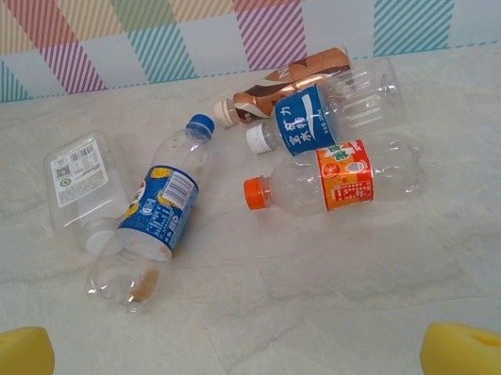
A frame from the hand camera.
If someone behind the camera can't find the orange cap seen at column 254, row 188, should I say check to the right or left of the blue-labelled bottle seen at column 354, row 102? Left.
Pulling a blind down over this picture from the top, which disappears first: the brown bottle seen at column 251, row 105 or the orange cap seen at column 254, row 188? The brown bottle.
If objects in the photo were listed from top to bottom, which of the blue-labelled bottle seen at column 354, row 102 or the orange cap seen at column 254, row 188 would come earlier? The blue-labelled bottle.
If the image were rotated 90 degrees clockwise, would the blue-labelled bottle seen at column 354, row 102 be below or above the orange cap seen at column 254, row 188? Below.
